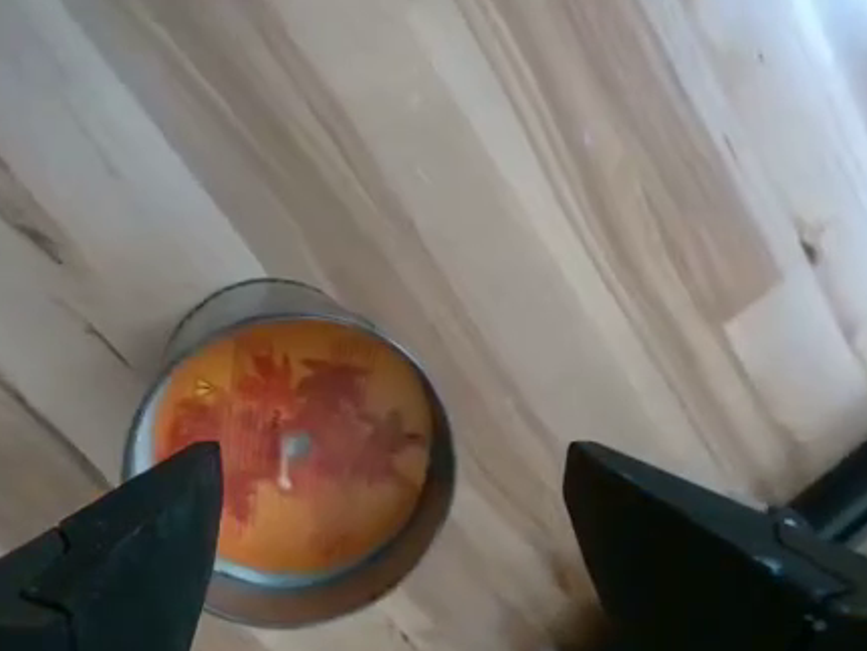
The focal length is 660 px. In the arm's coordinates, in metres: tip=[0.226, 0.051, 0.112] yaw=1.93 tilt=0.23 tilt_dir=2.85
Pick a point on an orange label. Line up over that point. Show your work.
Orange label: pixel (299, 392)
Spot straight below the gripper: (360, 390)
Gap right in the picture ~ -0.014 m
Gap up in the picture ~ 0.000 m
Picture right, in the arm's axes = (cos(yaw), sin(yaw)) = (cos(1.93), sin(1.93)) = (-0.352, 0.936)
Picture up, in the arm's axes = (-sin(yaw), cos(yaw)) = (-0.936, -0.352)
Move = gap right * picture right + gap up * picture up = -0.014 * (-0.352, 0.936) + 0.000 * (-0.936, -0.352) = (0.005, -0.013) m
Goal = tip + move = (0.226, 0.051) + (0.005, -0.013) = (0.231, 0.038) m
Length of the move = sqrt(0.005**2 + (-0.013)**2) = 0.014 m
Lined up before the move (within 0.02 m)? 0.014 < 0.02, so yes
